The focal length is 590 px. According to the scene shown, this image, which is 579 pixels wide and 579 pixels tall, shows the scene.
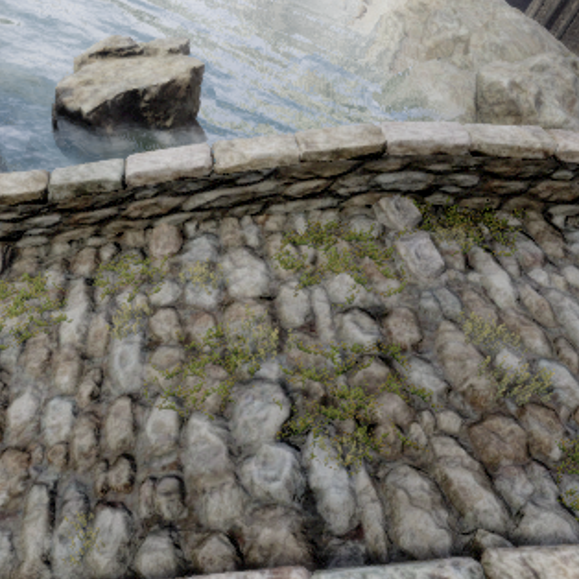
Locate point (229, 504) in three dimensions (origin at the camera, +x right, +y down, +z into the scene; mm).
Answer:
(-358, 1229, 3291)

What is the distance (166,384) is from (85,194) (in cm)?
199

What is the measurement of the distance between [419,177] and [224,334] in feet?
7.66

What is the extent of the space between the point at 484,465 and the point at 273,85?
2081 centimetres

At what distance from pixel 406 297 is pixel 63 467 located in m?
2.75

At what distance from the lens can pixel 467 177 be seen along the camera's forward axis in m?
5.48

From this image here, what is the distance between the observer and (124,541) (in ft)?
10.3

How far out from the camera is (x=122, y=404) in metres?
3.84

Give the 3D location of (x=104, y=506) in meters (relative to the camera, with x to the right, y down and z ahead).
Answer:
(-1.10, 1.28, 3.29)

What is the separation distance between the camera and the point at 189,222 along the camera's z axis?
532 centimetres

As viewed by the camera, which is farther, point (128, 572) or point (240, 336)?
point (240, 336)

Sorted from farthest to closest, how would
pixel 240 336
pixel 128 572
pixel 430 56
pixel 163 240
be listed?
pixel 430 56 > pixel 163 240 > pixel 240 336 > pixel 128 572

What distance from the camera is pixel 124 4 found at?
23.0m

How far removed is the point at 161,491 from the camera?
3.35 metres

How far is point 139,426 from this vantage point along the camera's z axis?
3703mm

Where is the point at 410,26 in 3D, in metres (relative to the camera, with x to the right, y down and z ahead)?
(5.89, -13.46, 32.34)

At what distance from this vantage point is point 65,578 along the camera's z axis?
2.98 m

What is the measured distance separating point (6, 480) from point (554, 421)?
3.43 metres

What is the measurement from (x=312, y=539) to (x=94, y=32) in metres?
19.8

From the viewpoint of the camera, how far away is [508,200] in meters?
5.71

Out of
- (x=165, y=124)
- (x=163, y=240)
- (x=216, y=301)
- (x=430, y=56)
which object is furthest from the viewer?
(x=430, y=56)

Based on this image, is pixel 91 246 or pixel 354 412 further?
pixel 91 246

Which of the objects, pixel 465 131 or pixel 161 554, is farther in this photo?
pixel 465 131
